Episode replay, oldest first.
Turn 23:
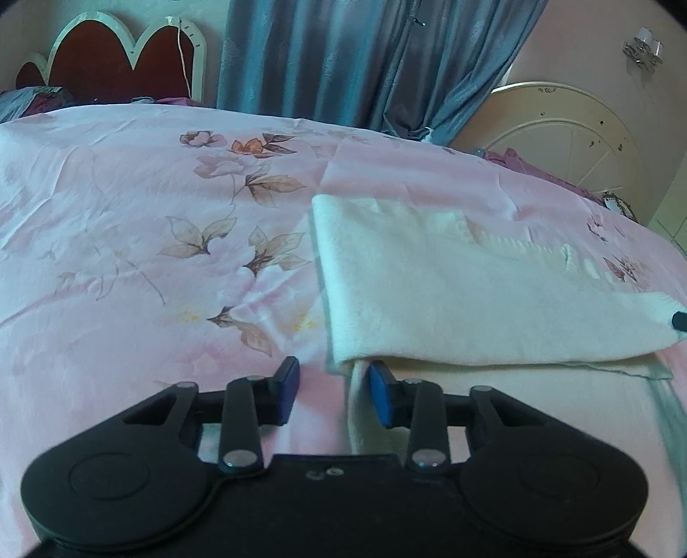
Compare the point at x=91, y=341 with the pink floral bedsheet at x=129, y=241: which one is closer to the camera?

The point at x=91, y=341

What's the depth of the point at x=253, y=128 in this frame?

337 millimetres

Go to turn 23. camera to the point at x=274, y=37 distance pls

1012 millimetres

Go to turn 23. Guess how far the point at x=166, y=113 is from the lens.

352 millimetres

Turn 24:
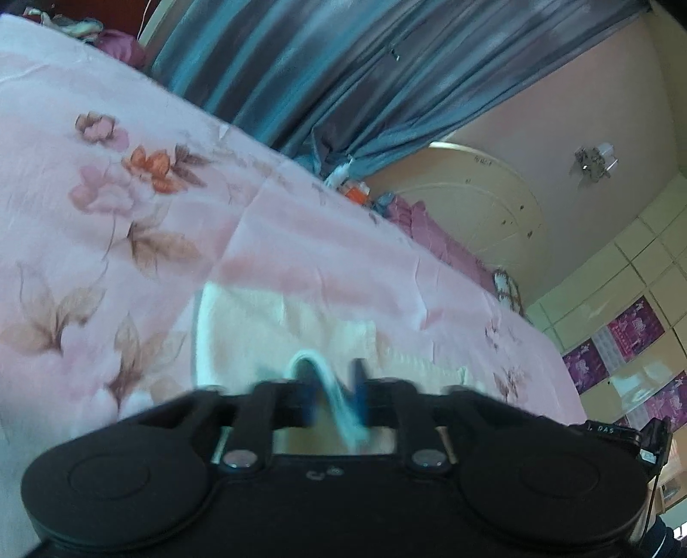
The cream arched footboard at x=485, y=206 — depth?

1699 millimetres

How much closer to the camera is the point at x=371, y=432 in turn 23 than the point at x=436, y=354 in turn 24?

203 millimetres

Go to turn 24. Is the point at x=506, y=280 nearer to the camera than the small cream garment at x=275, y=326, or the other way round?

The small cream garment at x=275, y=326

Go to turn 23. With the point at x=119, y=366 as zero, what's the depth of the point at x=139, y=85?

961 millimetres

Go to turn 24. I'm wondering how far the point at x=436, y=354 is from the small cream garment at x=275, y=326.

207 millimetres

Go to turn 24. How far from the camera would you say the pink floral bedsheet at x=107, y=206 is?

151 millimetres

